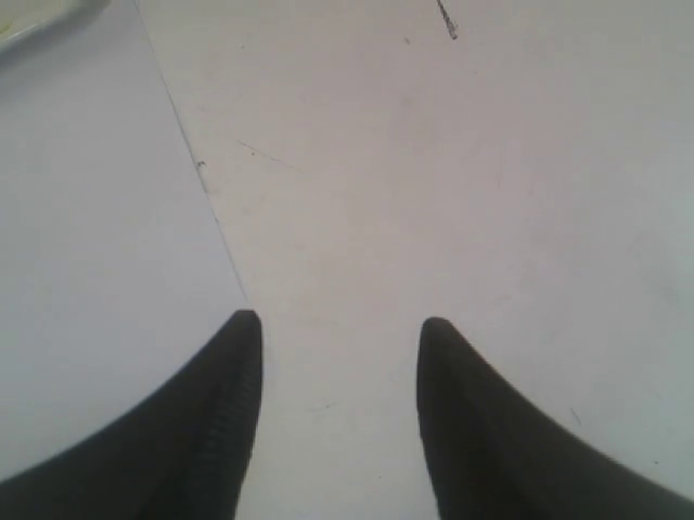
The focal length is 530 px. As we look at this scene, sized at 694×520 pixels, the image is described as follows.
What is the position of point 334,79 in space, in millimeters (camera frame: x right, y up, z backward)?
(-6, 85, -289)

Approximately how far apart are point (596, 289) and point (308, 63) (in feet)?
0.618

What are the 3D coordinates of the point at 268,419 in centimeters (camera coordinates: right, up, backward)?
(-3.7, -8.7, -25.5)

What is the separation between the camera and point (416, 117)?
28.2 centimetres

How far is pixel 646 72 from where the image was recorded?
282 millimetres

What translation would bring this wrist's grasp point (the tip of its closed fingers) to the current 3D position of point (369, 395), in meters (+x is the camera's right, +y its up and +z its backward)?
(0.012, -0.044, -0.135)

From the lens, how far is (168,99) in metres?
0.290

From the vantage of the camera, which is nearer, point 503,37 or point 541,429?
point 541,429

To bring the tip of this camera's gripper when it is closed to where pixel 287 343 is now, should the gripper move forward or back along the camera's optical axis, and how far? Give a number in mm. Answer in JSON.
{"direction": "forward", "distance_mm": 142}

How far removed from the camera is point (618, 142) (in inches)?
10.82

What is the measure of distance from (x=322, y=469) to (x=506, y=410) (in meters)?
0.189

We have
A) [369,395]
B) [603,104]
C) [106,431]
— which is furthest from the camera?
[603,104]

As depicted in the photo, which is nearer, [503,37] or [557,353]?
[557,353]

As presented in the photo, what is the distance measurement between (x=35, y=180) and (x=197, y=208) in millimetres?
88

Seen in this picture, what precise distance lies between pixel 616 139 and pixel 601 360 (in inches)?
4.39

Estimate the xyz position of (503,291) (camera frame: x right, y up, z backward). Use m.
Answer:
(0.077, -0.027, -0.262)

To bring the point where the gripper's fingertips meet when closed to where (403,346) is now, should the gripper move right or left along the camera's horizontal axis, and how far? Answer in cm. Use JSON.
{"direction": "right", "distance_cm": 2.9}

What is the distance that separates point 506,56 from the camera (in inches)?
11.30

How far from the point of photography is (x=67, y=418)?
259 millimetres

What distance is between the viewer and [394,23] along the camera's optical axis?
0.964 feet

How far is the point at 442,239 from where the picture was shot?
0.882ft

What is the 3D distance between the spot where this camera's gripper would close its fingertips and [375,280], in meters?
0.147

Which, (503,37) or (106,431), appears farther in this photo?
(503,37)

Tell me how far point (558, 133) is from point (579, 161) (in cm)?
1.8

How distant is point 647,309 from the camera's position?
0.846 feet

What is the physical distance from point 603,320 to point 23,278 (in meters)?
0.287

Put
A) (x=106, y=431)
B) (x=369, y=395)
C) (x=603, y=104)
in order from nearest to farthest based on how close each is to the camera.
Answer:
(x=106, y=431) → (x=369, y=395) → (x=603, y=104)
